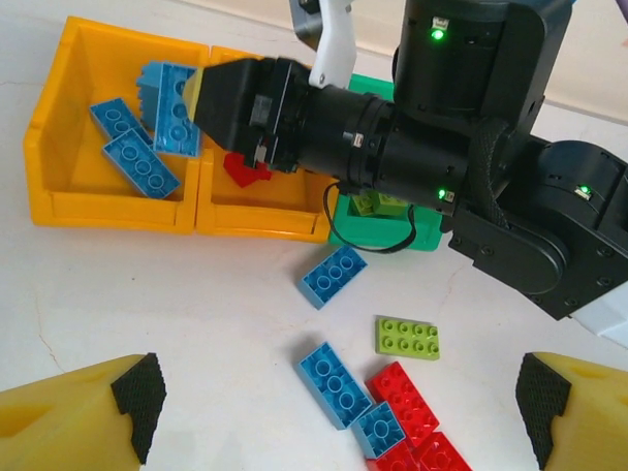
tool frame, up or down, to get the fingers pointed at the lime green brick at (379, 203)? down
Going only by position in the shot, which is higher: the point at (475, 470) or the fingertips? the fingertips
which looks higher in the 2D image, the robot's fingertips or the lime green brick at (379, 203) the lime green brick at (379, 203)
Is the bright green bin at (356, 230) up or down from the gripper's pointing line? down
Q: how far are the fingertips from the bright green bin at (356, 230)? 11.5 inches
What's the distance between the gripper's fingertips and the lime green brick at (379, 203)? 13.2 inches
